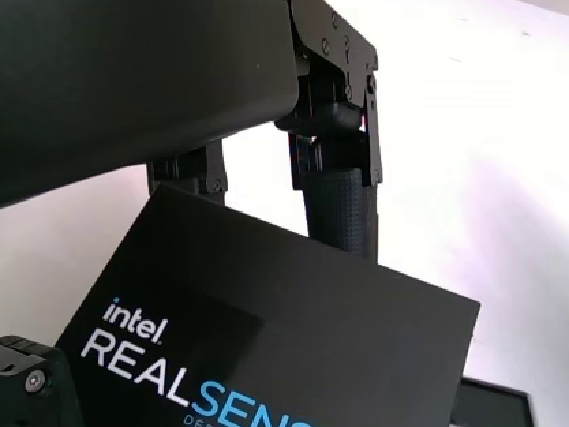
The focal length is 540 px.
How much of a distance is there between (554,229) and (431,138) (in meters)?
0.101

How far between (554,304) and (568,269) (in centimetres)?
3.2

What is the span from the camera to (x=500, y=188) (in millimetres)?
371

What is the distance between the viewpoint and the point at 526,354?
0.288 meters

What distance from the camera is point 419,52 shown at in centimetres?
45.6

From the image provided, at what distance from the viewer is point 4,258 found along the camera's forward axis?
244mm

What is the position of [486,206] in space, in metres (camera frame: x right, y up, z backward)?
(0.131, 0.004, -0.357)

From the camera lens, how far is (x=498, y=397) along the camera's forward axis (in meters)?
0.231

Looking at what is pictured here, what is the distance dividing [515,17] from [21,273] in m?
0.506

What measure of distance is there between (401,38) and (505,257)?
0.728ft

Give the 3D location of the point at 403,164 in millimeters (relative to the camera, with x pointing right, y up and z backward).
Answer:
(80, 33, -369)

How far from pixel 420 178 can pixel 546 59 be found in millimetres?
227

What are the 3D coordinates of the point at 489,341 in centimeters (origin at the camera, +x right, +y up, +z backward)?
(10.8, -6.8, -28.9)

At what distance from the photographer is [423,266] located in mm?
315

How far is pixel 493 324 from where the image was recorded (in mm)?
297

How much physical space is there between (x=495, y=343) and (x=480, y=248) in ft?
0.211

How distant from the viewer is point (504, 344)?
289mm

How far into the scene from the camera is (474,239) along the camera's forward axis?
33.6 centimetres
